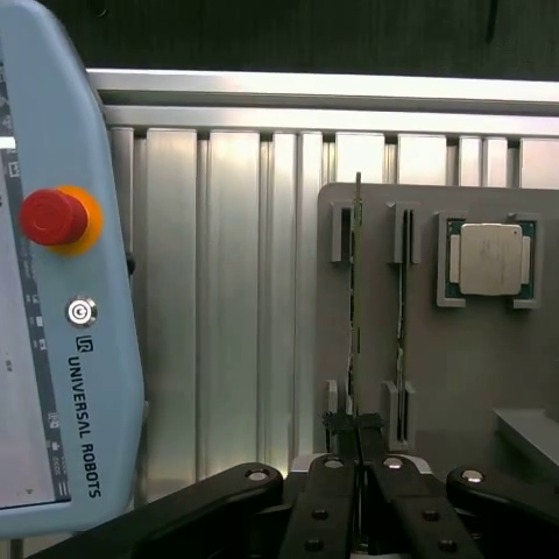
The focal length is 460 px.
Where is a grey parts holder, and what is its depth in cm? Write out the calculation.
Location: (483, 355)
Edges: (492, 455), (500, 189)
Apparent size = √((500 − 492)² + (455 − 189)²) = 266 px
Real size ≈ 17.0 cm
Depth = focal length × real size ÷ apparent size = 460 × 17.0 ÷ 266 = 29.4 cm
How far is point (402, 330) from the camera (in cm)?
27.7
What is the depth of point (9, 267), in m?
0.25
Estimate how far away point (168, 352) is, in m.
0.29
